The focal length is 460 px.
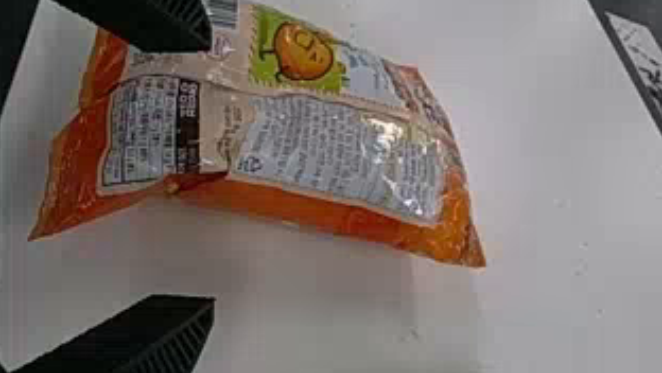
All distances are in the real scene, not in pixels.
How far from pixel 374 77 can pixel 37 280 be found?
19.5 centimetres

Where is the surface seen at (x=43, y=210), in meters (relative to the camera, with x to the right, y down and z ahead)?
(-0.123, 0.010, 0.213)

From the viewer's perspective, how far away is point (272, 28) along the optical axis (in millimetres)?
252

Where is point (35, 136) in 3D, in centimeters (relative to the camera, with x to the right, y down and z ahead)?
(-15.0, -2.6, 25.2)

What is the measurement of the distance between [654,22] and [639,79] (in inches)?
33.98

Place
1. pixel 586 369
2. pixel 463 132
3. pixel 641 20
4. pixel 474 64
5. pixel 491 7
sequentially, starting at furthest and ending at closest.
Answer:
pixel 641 20
pixel 491 7
pixel 474 64
pixel 463 132
pixel 586 369

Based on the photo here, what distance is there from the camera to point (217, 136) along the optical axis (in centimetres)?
21.6

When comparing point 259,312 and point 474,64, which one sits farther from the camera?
point 474,64

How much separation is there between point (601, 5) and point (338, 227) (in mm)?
3009

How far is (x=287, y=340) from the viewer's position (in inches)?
9.56

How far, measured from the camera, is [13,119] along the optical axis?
0.252 metres

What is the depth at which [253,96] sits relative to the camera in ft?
0.762

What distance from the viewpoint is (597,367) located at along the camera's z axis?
0.300 meters

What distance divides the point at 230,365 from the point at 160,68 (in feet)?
0.473

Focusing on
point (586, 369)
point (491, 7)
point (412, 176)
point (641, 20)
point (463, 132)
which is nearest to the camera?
point (412, 176)

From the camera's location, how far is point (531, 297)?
30.9 centimetres

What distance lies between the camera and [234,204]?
0.230 m

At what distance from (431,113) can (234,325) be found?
166 millimetres

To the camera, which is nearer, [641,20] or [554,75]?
[554,75]

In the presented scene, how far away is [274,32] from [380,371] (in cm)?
19.2

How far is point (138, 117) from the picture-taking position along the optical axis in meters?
0.212

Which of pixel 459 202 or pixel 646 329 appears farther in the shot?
pixel 646 329

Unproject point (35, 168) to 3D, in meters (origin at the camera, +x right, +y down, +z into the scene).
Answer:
(-0.146, -0.009, 0.245)
